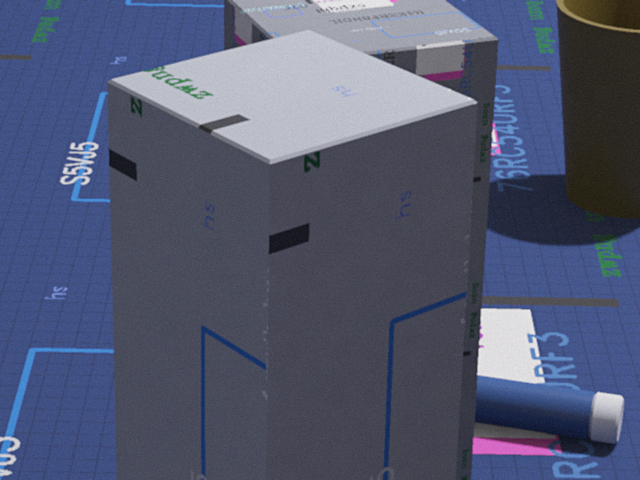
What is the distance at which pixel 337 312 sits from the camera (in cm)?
52.1

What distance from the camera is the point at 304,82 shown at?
53.7cm

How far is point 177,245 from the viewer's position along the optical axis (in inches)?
20.85

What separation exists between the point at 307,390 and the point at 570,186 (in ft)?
1.517

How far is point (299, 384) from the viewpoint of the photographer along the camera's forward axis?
1.711 feet

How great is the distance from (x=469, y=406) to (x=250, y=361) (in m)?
0.181

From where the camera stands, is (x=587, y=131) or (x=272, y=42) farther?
(x=587, y=131)

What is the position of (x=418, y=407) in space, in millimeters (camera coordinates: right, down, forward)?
(27, 46, 555)

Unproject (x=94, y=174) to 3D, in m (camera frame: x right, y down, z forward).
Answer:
(-0.109, -0.032, 0.985)

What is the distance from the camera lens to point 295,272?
50.6 centimetres

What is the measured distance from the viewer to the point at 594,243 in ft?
3.039

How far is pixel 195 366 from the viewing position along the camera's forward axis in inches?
21.19

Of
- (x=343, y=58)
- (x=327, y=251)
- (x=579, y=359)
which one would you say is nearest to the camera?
(x=327, y=251)

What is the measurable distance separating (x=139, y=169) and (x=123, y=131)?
0.036ft

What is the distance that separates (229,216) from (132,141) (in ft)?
0.140

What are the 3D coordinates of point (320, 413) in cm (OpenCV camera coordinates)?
(0.0, 4.5, 53.0)

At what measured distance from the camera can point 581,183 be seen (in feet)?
3.133

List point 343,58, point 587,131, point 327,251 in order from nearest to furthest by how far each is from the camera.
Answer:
point 327,251 < point 343,58 < point 587,131

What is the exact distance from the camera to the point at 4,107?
106.3 centimetres

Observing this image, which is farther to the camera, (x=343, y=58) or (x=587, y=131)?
(x=587, y=131)

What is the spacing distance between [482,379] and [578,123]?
0.209 metres

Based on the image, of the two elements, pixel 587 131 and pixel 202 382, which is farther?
pixel 587 131

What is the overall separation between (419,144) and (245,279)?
0.187ft
